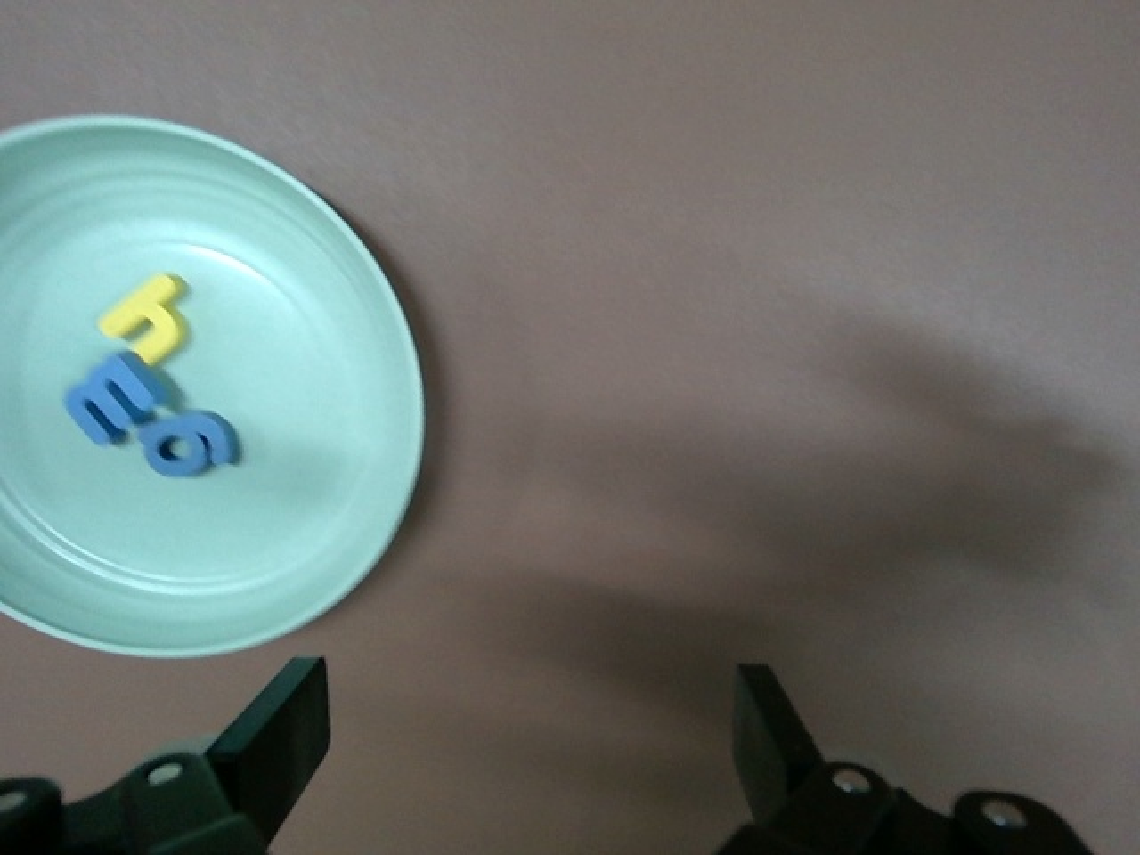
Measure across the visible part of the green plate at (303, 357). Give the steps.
True span ≈ 19.4 cm
Opposite edges: (211, 136), (211, 654)
Span in pixels = 654 - 136 = 518 px
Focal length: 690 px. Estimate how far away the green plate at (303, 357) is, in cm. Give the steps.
Distance = focal length · true span / span in pixels = 690 · 19.4 / 518 = 25.8 cm
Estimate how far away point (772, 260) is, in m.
0.290
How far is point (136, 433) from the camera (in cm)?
27.2
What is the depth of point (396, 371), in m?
0.266
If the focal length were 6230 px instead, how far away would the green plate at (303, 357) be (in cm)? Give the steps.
Distance = focal length · true span / span in pixels = 6230 · 19.4 / 518 = 233.3 cm
